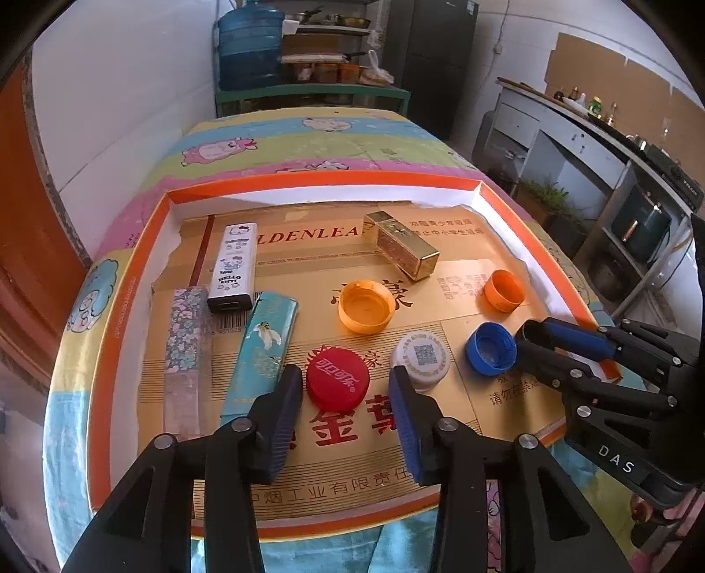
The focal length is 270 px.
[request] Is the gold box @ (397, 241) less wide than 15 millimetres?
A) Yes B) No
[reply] B
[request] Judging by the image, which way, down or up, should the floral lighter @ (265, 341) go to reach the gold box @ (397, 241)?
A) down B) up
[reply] B
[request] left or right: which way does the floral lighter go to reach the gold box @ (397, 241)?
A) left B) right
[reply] B
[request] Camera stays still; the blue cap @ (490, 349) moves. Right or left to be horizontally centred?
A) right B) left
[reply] B
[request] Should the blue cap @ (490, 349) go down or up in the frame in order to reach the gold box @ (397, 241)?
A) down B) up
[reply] B
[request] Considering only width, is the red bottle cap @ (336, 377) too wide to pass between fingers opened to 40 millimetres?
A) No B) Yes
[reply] A
